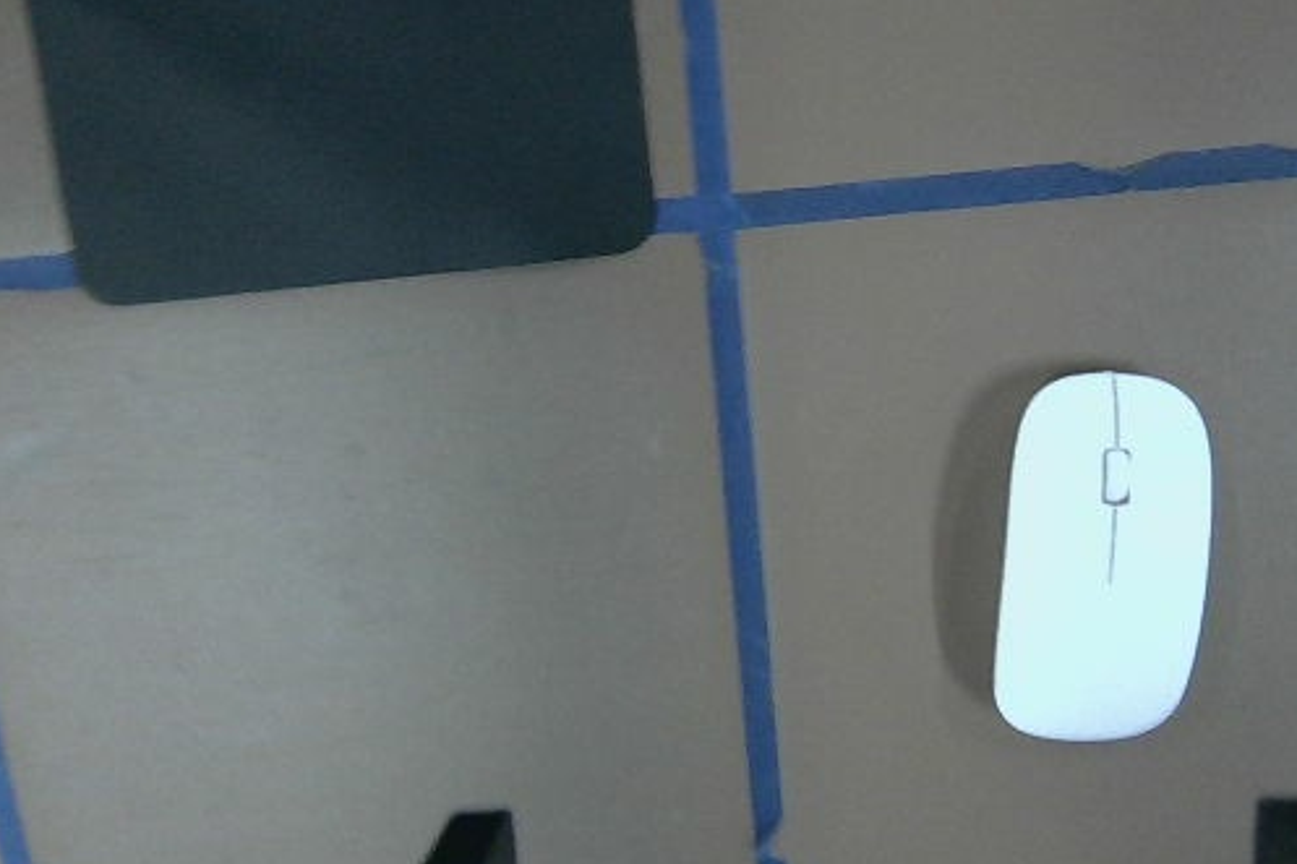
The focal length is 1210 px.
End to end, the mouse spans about 11.4 cm.
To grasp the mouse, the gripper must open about 5.9 cm.
